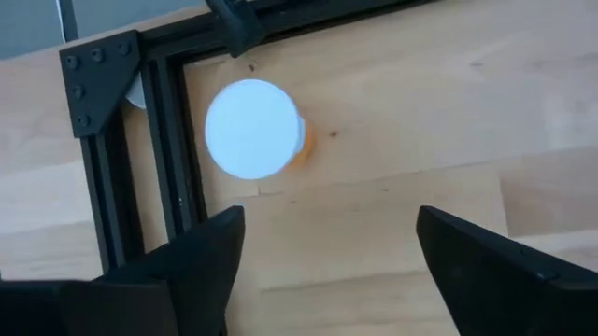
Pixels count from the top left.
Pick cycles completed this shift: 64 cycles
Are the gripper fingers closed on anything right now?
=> No, the fingers are apart with nothing held between them.
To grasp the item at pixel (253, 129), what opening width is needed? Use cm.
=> 4.5
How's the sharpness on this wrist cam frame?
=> It's a bit soft overall, with the dark gripper fingers in the foreground looking blurry.
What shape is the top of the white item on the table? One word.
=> Round
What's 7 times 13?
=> It's 91
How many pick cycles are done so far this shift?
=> 64 cycles
